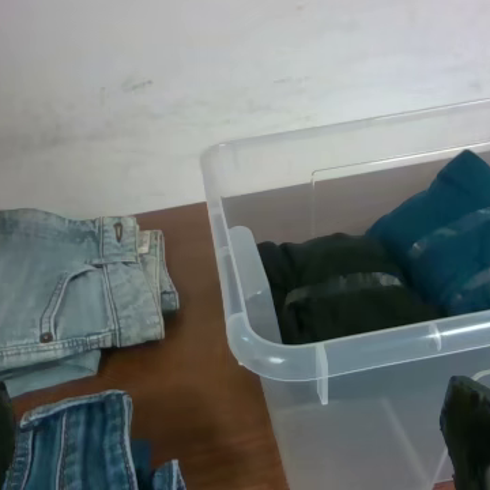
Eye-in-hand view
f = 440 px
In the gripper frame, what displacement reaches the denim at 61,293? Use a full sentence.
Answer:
Using the gripper's own axes, the move from the fingertips to the denim at 61,293 is 151 mm to the left, 138 mm down and 262 mm forward.
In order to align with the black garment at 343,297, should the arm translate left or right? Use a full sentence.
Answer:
Horizontally, the black garment at 343,297 is offset from the gripper to the right.
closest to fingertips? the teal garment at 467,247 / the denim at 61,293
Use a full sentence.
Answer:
Weighing the teal garment at 467,247 against the denim at 61,293, the one closer to the hand is the teal garment.
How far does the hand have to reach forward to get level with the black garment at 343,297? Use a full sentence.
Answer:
Along the gripper's pointing direction, the black garment at 343,297 lies ahead of the fingertips by 193 mm.
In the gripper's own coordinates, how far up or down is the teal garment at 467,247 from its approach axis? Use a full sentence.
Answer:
The up/down move of the end effector in its own frame that lines it up with the teal garment at 467,247 is 67 mm down.
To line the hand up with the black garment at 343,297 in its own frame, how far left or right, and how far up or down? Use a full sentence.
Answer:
In the gripper's frame, pointing the fingers straight at the black garment at 343,297 calls for a shift of 79 mm to the right and 97 mm down.
